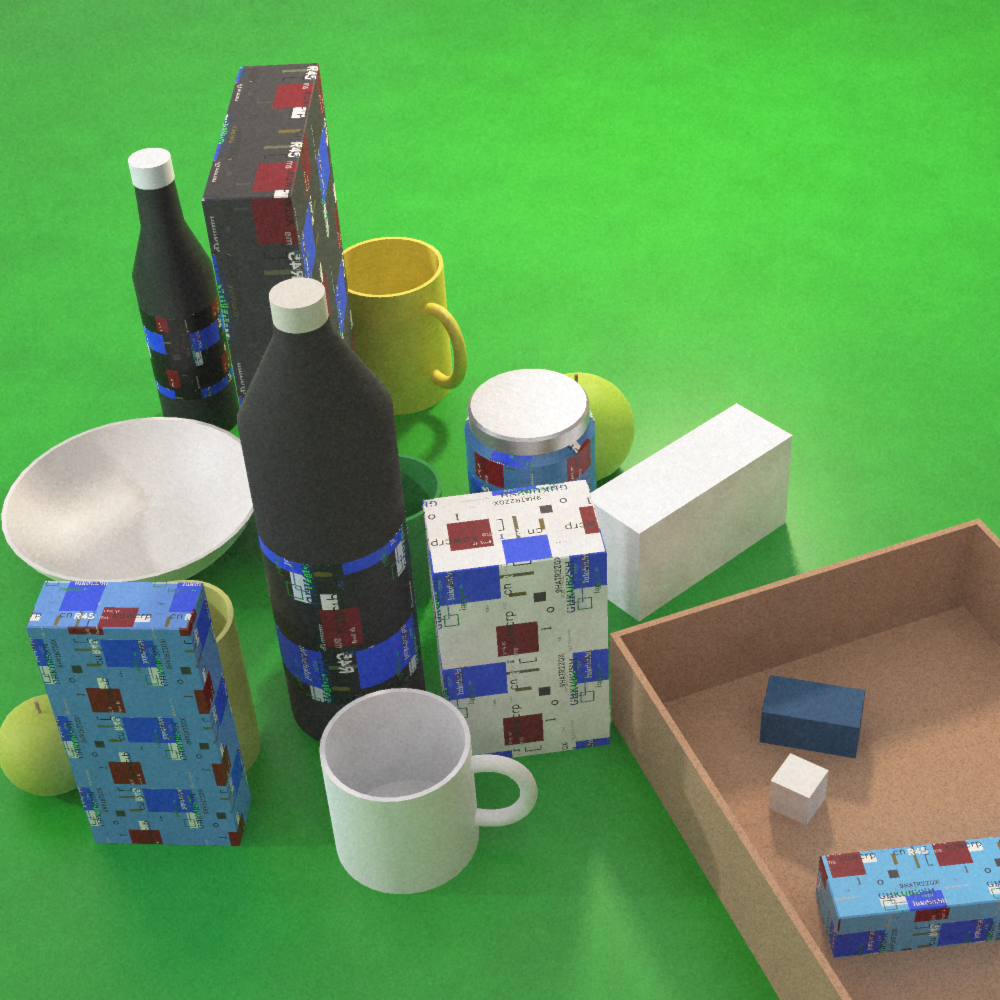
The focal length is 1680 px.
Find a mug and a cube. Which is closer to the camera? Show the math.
Mug: pixel (404, 320), depth ≈ 127.5 cm
Cube: pixel (798, 789), depth ≈ 98.1 cm
Depths: 98.1 < 127.5
Answer: cube
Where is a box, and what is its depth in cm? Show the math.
Position in the image: (522, 616)
Endpoints: (435, 630), (607, 612)
Apparent size = √((607 - 435)² + (630 - 612)²) = 173 px
True size ≈ 10.1 cm
Depth = focal length · true size / apparent size = 1680 · 10.1 / 173 = 98.1 cm
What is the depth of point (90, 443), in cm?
125.2
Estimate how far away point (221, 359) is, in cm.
128.7
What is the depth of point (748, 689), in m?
1.078
